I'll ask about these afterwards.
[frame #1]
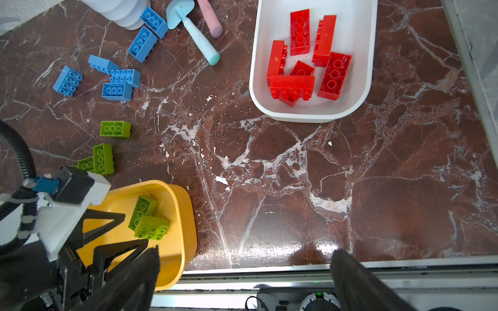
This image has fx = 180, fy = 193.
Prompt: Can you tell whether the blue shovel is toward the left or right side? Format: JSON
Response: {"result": "left"}

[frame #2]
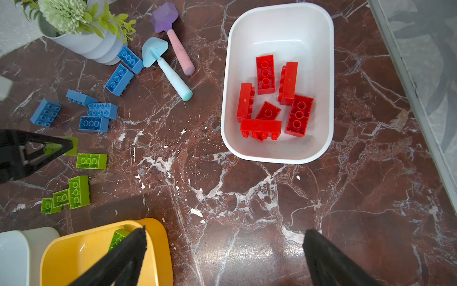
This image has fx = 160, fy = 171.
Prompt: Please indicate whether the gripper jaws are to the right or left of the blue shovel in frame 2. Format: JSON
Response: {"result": "right"}

